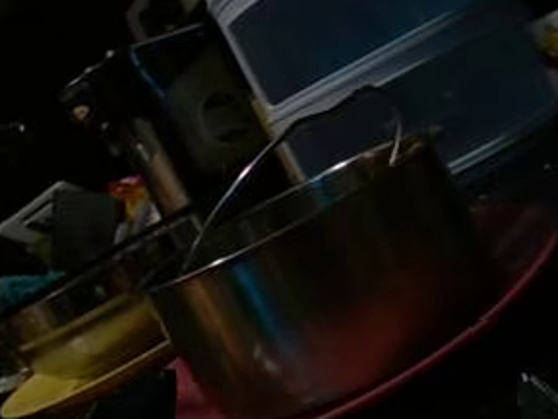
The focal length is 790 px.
Prompt: Along the viewing direction, how far away is the surface at (x=258, y=49), in metres? Tell me briefly.
Response: Maybe 0.636 m.

Prompt: camera to the surface at (x=247, y=57) distance pls
Report lengths in metres. Tell me briefly.
Response: 0.653 m or so.

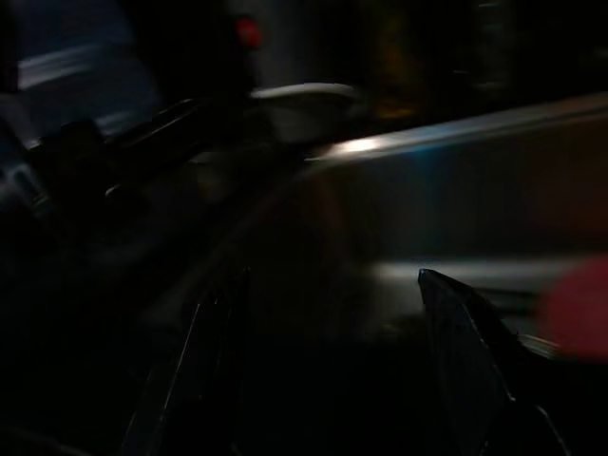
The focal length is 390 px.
Prompt: Along the viewing direction, how far away is the surface at (x=479, y=386), in metres? Tell me briefly.
Response: Maybe 0.076 m.

Prompt: camera to the surface at (x=438, y=333) distance pls
Report lengths in metres. Tell me briefly.
Response: 0.099 m or so.

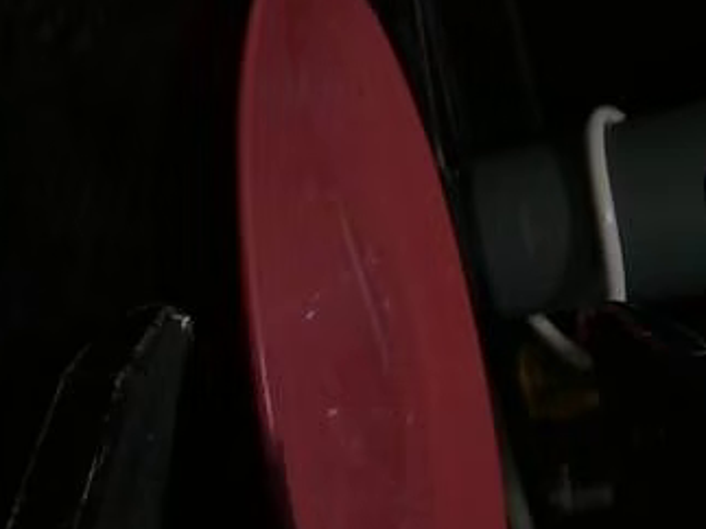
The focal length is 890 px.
Prompt: Along the viewing direction, how far away is the surface at (x=263, y=409), in metres? Tell me briefly.
Response: Maybe 0.114 m.

Prompt: camera to the surface at (x=121, y=396) distance pls
Report lengths in metres. Tell me briefly.
Response: 0.081 m or so.

